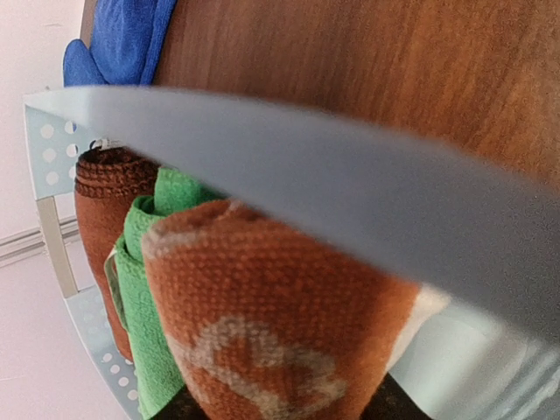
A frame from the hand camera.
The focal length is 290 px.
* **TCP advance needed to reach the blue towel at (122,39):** 11.4 cm
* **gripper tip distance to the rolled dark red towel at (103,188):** 11.6 cm
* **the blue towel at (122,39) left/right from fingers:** 10.7 cm left
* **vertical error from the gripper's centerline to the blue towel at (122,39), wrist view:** 13.2 cm up
